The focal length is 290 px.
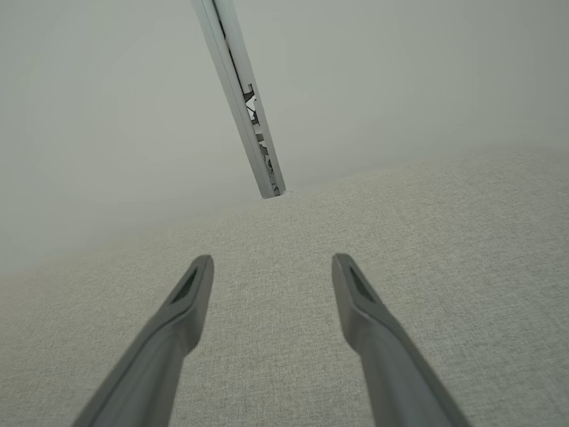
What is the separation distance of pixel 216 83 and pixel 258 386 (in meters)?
0.63

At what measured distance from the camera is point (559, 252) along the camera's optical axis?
23.2cm

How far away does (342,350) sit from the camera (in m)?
0.20

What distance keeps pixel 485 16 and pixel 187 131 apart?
0.66 meters

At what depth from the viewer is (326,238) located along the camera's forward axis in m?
0.31

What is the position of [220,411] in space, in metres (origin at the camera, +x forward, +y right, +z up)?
(0.180, -0.042, -0.130)

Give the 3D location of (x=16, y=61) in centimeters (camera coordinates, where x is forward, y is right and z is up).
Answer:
(61.3, -58.5, 33.3)

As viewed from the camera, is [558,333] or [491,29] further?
[491,29]

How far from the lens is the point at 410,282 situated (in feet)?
0.78

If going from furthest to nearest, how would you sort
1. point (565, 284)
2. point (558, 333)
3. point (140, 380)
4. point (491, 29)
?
1. point (491, 29)
2. point (565, 284)
3. point (558, 333)
4. point (140, 380)

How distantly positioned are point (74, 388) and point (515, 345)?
12.86 inches

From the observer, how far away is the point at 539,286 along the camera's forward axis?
210 millimetres

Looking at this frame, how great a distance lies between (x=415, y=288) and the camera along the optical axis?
23.0 centimetres

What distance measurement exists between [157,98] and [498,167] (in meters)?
0.65

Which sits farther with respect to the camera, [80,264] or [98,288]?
[80,264]

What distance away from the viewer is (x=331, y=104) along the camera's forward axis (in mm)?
680

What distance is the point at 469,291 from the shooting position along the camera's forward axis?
219 mm

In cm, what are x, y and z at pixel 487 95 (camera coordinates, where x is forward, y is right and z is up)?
(67.0, 44.2, 25.7)

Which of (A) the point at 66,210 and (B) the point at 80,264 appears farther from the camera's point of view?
(A) the point at 66,210

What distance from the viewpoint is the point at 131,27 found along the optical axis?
60.0 cm

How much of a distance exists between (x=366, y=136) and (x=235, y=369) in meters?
0.63

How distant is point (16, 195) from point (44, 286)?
1.750ft

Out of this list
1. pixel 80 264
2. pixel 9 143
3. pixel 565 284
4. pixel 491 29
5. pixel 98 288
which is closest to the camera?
pixel 565 284
